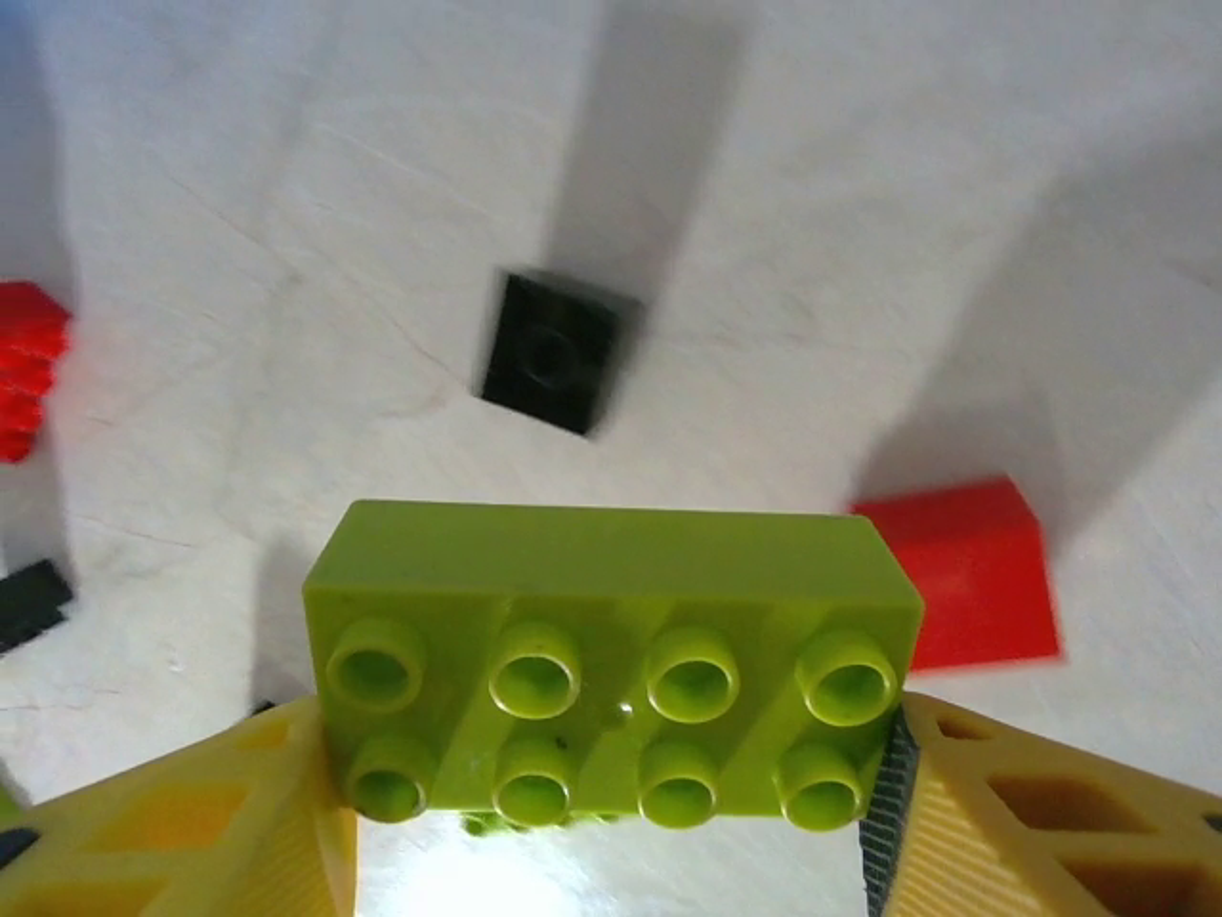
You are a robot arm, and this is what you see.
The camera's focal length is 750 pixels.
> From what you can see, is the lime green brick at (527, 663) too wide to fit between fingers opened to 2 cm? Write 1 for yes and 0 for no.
1
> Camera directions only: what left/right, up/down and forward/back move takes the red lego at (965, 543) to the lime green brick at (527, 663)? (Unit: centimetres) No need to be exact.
left: 8 cm, down: 0 cm, back: 7 cm
